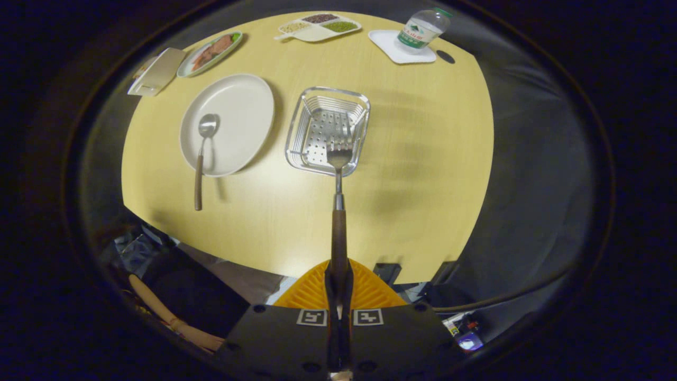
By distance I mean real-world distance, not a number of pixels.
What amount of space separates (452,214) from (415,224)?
0.089m

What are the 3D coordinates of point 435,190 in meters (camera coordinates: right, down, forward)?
(0.175, -0.014, 0.288)

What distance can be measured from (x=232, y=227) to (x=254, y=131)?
0.212 m

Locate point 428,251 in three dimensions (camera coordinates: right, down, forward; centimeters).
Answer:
(18.1, 12.7, 31.1)

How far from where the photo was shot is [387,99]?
253 millimetres

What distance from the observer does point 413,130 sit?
26.7 cm

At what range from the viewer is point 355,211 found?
11.43 inches

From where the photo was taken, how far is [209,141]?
0.244 metres

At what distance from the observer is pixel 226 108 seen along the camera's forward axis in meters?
0.230

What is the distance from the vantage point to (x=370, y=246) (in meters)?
0.304

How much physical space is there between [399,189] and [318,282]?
23.2 cm

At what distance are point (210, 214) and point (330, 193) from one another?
26.0 centimetres

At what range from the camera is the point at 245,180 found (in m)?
0.276

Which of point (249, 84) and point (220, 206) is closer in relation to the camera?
point (249, 84)

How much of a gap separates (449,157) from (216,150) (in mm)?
439

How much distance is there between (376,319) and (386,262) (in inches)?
10.97

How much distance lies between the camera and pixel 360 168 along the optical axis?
0.279m

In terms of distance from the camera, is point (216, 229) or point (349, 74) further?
point (216, 229)

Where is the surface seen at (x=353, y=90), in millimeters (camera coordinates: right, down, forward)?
(21, -212, 244)

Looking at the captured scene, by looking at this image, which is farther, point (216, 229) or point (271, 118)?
point (216, 229)

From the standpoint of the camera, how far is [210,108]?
22.4cm
